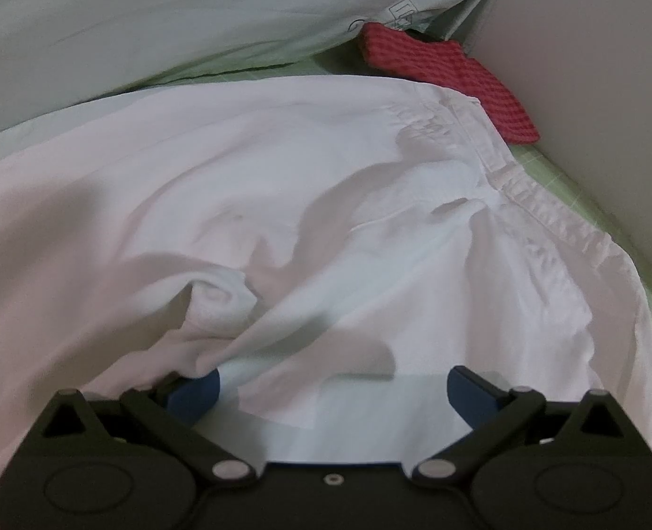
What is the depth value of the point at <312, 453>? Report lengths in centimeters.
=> 13.2 cm.
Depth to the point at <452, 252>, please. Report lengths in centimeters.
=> 21.3 cm.
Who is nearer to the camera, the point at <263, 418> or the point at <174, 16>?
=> The point at <263, 418>.
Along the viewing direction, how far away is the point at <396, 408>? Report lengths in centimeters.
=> 15.4 cm.
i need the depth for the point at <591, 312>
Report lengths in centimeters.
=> 21.8 cm.
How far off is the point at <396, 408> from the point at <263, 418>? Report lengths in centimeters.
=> 6.2 cm.
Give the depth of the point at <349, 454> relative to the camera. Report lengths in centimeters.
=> 13.5 cm.
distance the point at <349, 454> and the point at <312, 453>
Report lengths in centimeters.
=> 1.6 cm.
